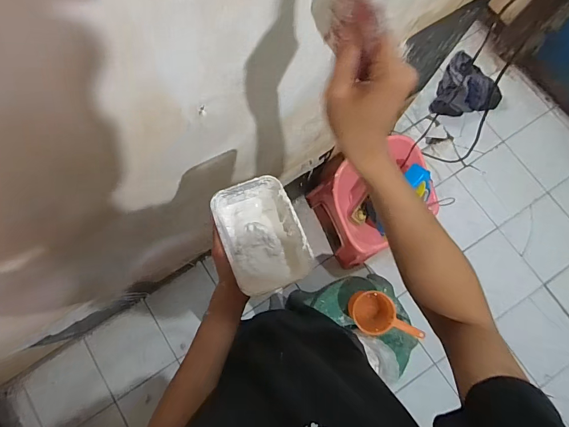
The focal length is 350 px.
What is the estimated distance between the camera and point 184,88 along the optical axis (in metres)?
0.434

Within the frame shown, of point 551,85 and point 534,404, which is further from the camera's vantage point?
point 551,85

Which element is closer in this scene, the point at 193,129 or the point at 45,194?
the point at 45,194

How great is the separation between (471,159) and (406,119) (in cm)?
34.8

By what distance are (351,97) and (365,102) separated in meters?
0.013

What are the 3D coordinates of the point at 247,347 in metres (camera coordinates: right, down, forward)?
(-0.060, 0.210, 0.538)

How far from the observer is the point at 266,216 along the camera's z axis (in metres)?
0.582

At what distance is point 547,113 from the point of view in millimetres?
1652

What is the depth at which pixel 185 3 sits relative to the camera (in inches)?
12.69

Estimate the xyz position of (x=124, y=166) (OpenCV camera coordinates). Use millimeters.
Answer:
(-238, -69, 495)

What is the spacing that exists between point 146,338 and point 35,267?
35.91 inches

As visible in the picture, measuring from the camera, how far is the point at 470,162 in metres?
1.644

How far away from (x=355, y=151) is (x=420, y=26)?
514mm

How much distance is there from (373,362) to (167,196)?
0.899 metres

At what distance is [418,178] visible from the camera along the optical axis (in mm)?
1063

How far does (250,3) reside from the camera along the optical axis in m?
0.380

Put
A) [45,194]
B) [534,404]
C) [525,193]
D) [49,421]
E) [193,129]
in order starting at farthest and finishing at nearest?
1. [525,193]
2. [49,421]
3. [193,129]
4. [45,194]
5. [534,404]

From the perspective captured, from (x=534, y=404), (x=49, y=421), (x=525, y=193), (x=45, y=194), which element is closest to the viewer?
(x=534, y=404)

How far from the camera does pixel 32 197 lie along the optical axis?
17.55 inches

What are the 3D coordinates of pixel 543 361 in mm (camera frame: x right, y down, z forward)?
(1133, 652, 1604)

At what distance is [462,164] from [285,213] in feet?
4.404

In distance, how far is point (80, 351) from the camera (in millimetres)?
1351
